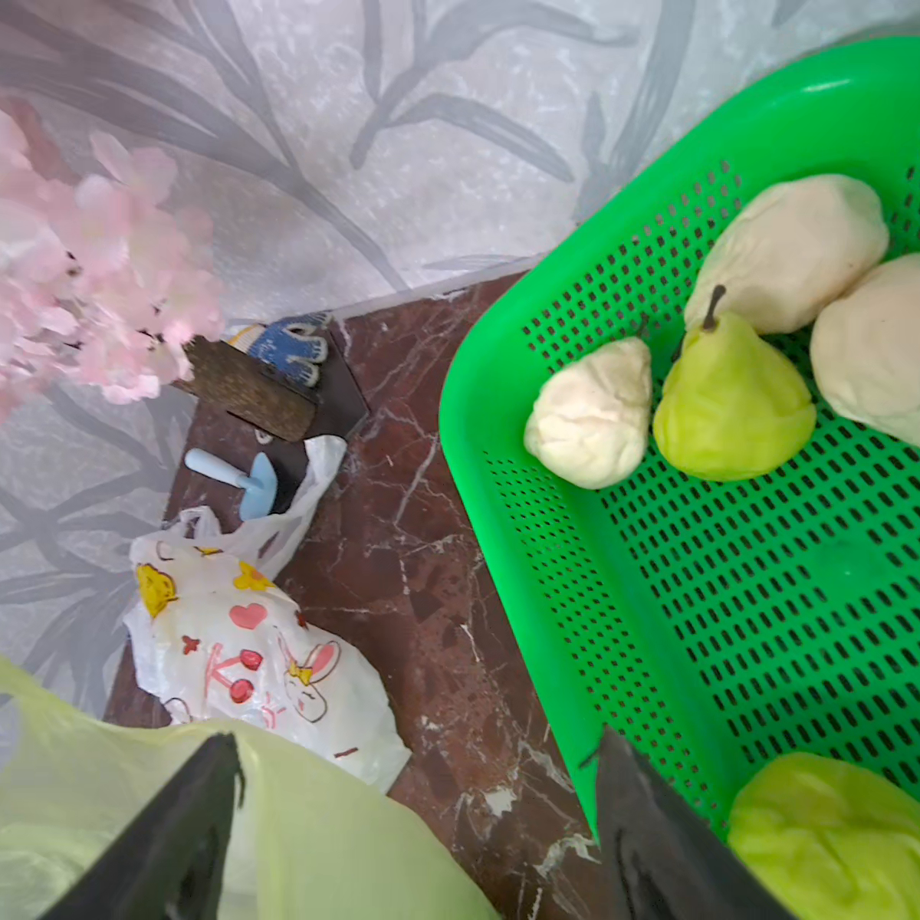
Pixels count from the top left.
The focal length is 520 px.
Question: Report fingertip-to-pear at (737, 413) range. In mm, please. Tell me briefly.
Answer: Distance from the fingertips to the pear at (737, 413): 229 mm.

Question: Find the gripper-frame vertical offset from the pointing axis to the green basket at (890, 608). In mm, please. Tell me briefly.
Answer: The gripper should go 73 mm down.

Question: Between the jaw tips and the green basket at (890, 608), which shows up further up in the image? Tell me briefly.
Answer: The green basket at (890, 608) is further up in the image.

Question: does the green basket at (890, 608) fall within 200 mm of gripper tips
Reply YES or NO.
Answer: NO

